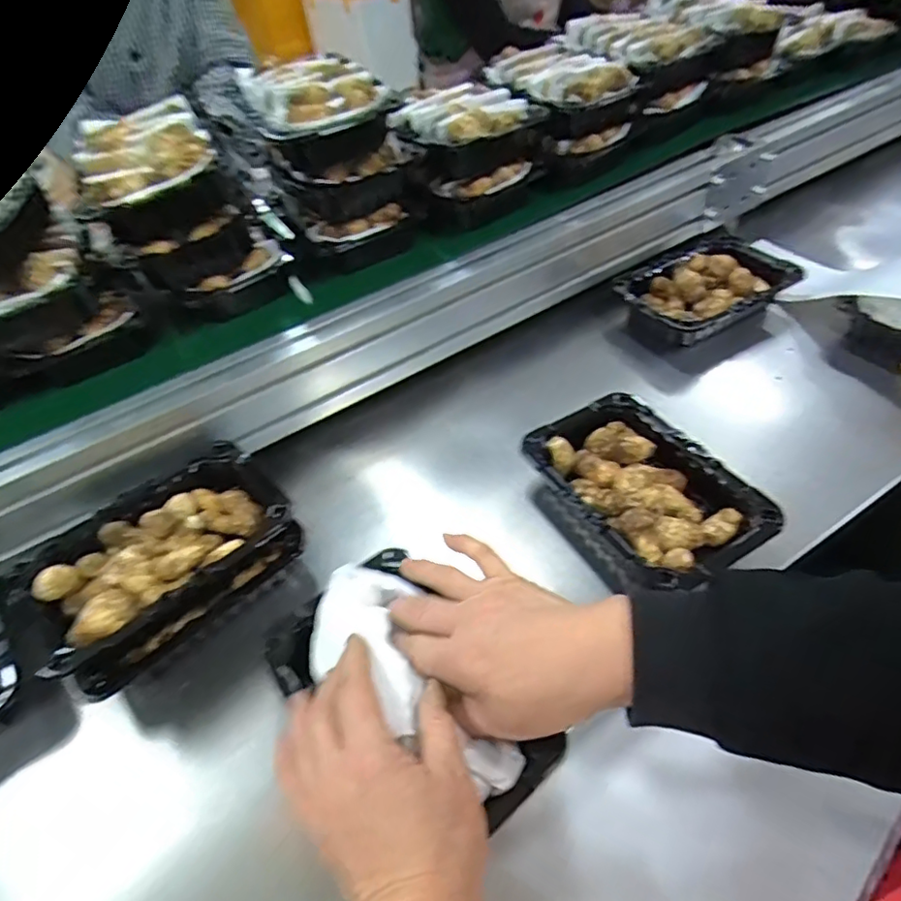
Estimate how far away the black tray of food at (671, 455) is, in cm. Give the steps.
Edges: (572, 412), (712, 574)
Physical span: about 17.9 cm
Span in pixels = sqrt((712 - 572)^2 + (574 - 412)^2) = 214 px
Focal length: about 580 px
Depth = focal length * physical span / span in pixels = 580 * 17.9 / 214 = 48.5 cm
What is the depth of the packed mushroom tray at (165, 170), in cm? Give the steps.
Edges: (84, 205), (227, 166)
Physical span: about 12.8 cm
Span in pixels = sqrt((227 - 84)^2 + (205 - 166)^2) = 148 px
Depth = focal length * physical span / span in pixels = 580 * 12.8 / 148 = 50.2 cm
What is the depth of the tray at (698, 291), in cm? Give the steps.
Edges: (634, 331), (783, 259)
Physical span: about 19.0 cm
Span in pixels = sqrt((783 - 634)^2 + (331 - 259)^2) = 165 px
Depth = focal length * physical span / span in pixels = 580 * 19.0 / 165 = 66.8 cm
